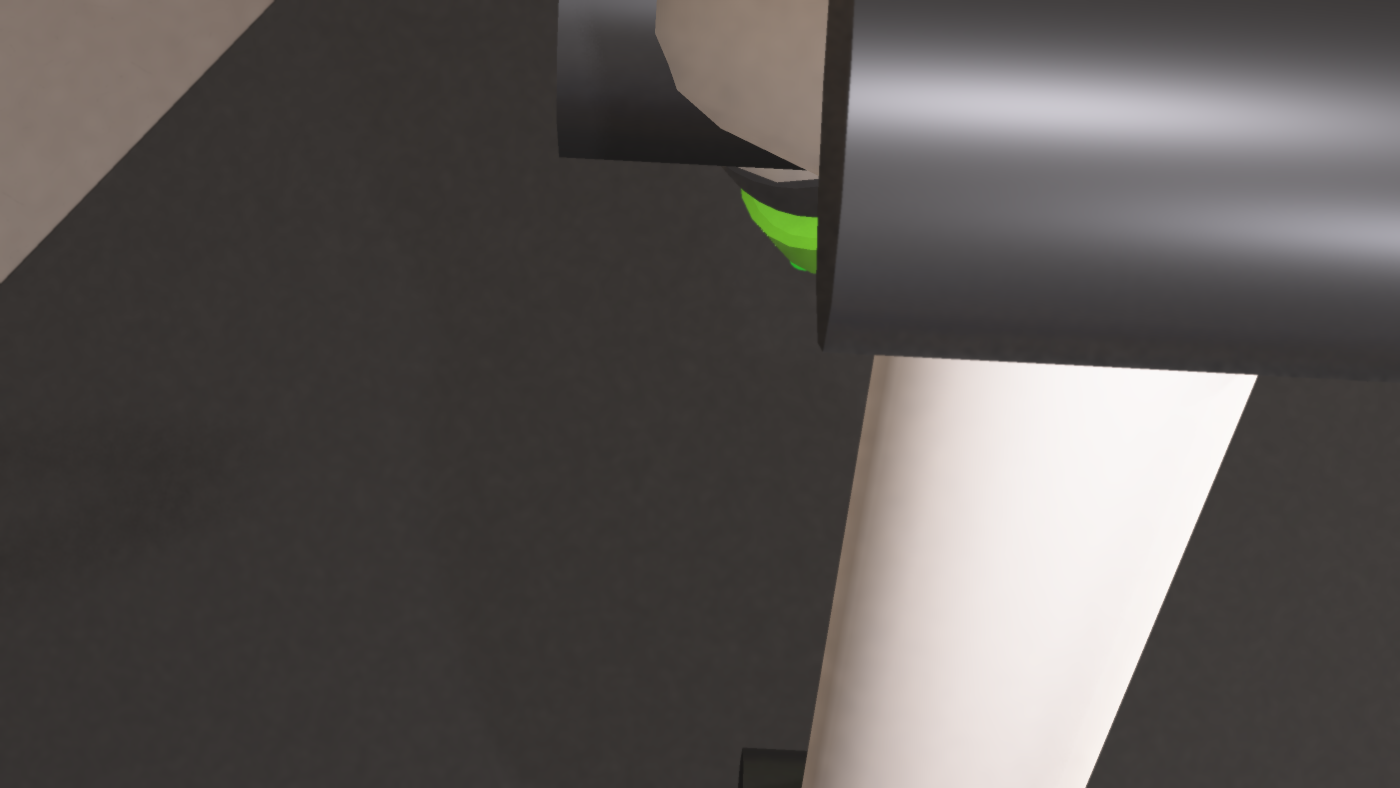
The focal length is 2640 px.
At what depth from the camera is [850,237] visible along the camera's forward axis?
1.309 ft

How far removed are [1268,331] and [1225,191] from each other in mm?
29

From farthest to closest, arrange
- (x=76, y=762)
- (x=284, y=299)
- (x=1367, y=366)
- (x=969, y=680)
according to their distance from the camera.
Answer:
(x=284, y=299) → (x=76, y=762) → (x=969, y=680) → (x=1367, y=366)

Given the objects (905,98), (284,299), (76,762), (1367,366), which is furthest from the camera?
(284,299)

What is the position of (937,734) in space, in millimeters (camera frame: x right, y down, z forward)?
(53, 76, 586)

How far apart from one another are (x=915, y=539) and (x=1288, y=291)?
0.445 ft

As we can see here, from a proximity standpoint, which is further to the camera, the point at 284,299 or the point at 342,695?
the point at 284,299

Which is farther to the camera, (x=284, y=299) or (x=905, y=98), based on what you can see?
(x=284, y=299)

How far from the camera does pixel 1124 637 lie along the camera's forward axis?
0.552 meters

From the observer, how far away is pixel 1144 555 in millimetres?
513

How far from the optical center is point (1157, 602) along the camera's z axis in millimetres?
554

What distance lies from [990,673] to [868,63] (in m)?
0.200

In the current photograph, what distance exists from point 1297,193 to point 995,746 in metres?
0.222

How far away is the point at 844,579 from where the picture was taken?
1.928 feet

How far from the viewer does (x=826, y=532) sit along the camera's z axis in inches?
42.26

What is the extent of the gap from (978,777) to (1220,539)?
499 mm

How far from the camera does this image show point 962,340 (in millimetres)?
420

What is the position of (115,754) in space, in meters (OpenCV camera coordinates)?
(-0.223, 0.138, 1.009)

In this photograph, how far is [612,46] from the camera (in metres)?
0.658

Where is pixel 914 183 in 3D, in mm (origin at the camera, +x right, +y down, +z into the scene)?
(32, -31, 393)

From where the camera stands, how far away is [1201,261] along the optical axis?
0.400 m

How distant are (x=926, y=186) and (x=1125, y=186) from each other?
1.16 inches
